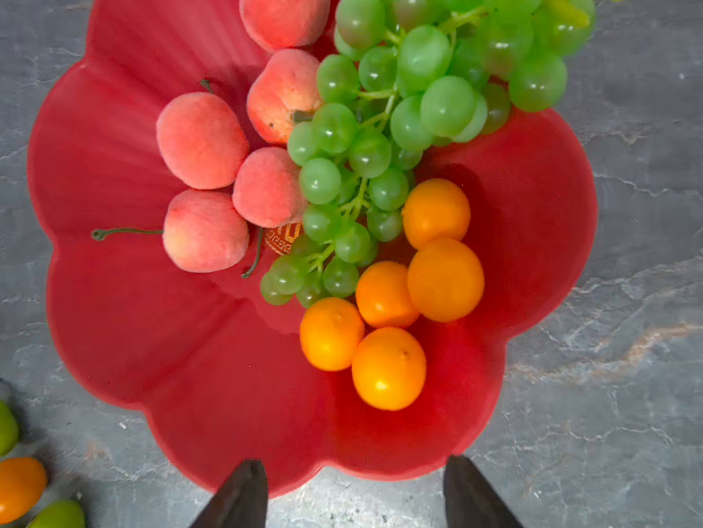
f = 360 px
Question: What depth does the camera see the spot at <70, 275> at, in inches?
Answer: 7.1 inches

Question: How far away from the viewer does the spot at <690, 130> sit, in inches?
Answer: 6.9 inches

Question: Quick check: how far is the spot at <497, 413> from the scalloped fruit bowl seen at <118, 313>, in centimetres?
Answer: 20.3 centimetres

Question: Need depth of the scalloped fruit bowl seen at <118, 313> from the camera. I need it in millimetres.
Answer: 188 millimetres

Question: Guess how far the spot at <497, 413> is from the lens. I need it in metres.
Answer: 0.185 metres

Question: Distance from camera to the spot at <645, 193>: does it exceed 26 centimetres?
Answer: no

